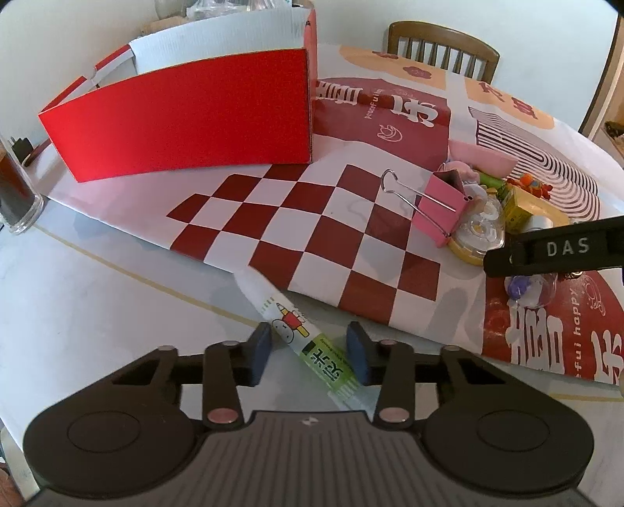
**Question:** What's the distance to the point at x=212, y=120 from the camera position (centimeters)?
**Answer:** 20.3 cm

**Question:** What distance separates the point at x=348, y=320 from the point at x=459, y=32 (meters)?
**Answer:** 1.181 m

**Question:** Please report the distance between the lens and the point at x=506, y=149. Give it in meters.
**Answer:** 0.279 m

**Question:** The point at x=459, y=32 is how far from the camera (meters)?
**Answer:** 0.732 m

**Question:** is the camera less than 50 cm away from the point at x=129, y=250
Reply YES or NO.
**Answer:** YES

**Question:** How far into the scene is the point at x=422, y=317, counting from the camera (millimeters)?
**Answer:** 170 mm

